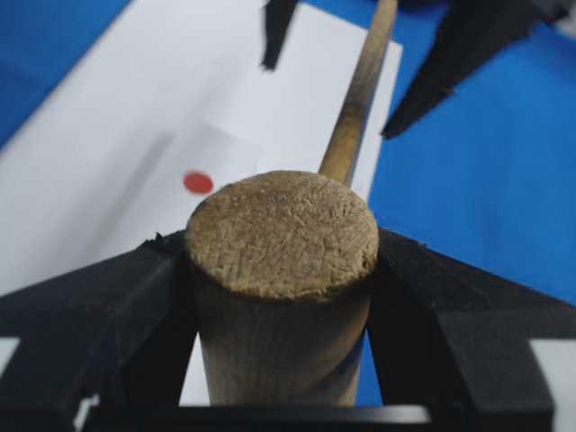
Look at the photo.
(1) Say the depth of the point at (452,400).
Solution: Approximately 8.5 centimetres.
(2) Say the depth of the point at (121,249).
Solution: Approximately 29.8 centimetres.
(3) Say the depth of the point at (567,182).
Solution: Approximately 49.9 centimetres.
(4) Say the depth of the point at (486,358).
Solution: Approximately 8.3 centimetres.
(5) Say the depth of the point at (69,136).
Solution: Approximately 35.3 centimetres.
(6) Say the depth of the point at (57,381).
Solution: Approximately 8.9 centimetres.
